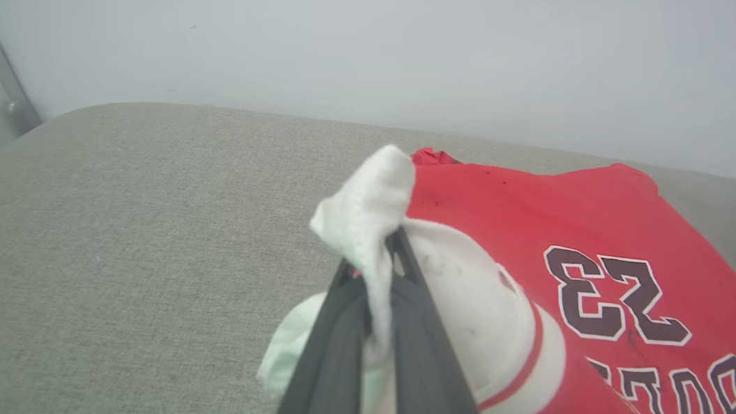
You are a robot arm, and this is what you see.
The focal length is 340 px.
Find the distance between pixel (580, 220) and pixel (157, 308).
Options: 35 cm | 63 cm
35 cm
Pixel (598, 13) vs pixel (157, 308): is the first one nearer the camera?
Options: Yes | No
No
Camera-to-pixel (586, 114) range?
Options: 118 cm | 30 cm | 59 cm
59 cm
Please compute the straight-line distance between pixel (598, 13) and pixel (249, 130).
Options: 106 cm | 54 cm | 28 cm
54 cm
How far into the scene is pixel (249, 130), counting from the camera?
Options: 41 cm | 23 cm
41 cm
Does pixel (566, 321) appear closer to the camera than pixel (580, 220) in this picture?
Options: Yes | No
Yes
What's the camera depth reading for pixel (278, 163)?
Options: 109 cm | 51 cm | 35 cm | 75 cm
35 cm
